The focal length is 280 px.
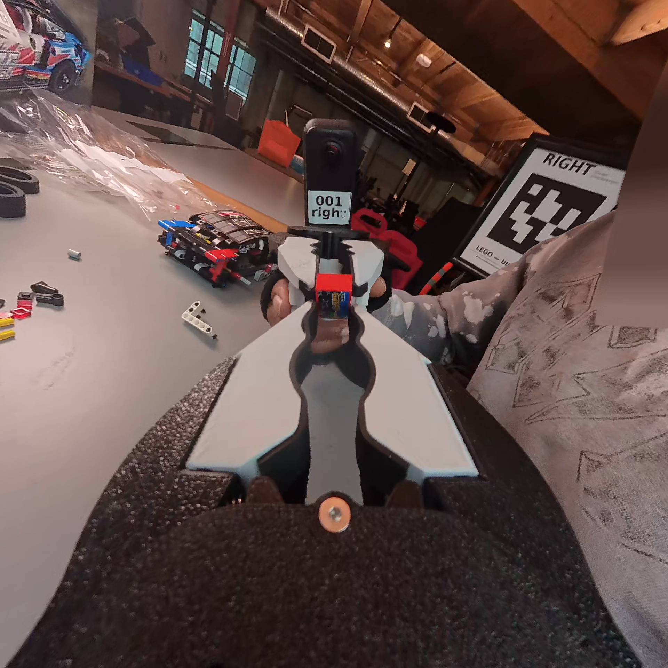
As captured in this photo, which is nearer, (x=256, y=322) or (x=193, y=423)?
(x=193, y=423)

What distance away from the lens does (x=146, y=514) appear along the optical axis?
2.17 inches

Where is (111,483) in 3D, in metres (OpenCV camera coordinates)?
(-0.050, 0.034, 0.063)

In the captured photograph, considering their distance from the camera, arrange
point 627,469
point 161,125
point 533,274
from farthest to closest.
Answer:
point 161,125, point 533,274, point 627,469

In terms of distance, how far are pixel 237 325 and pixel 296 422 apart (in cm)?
27.2

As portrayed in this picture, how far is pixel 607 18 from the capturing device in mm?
2843

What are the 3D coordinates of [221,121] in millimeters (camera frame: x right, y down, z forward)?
(-1135, -2148, 2834)

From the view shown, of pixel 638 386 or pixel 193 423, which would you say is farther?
pixel 638 386

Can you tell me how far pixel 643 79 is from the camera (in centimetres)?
309.1

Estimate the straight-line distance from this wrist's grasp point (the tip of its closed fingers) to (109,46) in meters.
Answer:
3.663

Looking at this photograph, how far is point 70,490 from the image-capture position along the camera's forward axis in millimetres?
146

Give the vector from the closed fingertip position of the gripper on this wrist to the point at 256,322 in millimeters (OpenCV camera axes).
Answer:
(-96, 0, 193)

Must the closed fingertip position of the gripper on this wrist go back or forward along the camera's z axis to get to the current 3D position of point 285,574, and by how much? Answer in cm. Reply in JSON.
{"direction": "back", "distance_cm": 10.8}

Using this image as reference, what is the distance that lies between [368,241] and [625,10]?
5.023 m

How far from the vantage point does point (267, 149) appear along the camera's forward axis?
96.46 inches

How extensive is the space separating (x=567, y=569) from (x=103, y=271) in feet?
1.265

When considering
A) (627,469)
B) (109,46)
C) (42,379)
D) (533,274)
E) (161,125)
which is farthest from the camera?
(109,46)

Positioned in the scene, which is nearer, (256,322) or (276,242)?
(276,242)

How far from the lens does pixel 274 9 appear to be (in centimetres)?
464.9

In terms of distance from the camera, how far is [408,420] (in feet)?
0.245

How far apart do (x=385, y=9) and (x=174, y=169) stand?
608.6 centimetres

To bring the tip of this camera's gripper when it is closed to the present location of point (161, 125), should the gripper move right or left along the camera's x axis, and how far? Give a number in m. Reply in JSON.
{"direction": "left", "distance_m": 0.604}

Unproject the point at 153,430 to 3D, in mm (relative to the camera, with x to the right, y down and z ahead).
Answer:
(-47, 25, 73)

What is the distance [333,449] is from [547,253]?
0.304 metres

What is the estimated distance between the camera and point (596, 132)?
11.255 feet

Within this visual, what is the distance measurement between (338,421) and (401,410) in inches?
8.19

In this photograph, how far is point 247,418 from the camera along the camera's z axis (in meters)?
0.075
